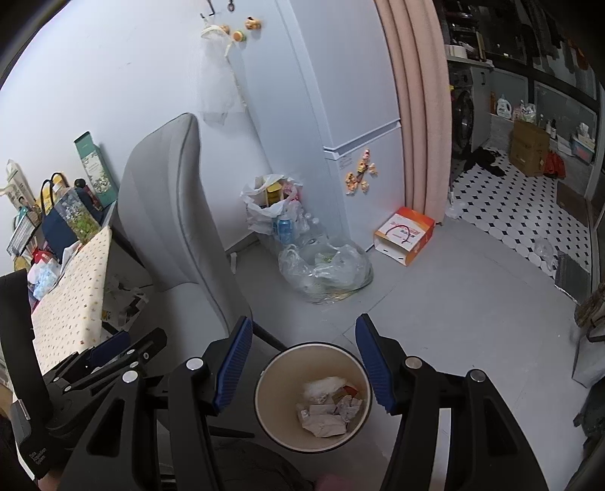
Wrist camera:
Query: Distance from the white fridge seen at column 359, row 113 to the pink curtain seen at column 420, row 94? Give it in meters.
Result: About 0.303 meters.
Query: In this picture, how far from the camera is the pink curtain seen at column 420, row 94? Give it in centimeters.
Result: Maybe 67.0 centimeters.
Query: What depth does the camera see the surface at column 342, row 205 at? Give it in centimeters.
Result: Approximately 89.7 centimeters.
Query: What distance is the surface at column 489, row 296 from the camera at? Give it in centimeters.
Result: It's 77.7 centimeters away.
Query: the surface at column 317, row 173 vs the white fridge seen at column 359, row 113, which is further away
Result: That's the surface at column 317, row 173.
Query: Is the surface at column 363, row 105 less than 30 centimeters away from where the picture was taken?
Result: Nope.
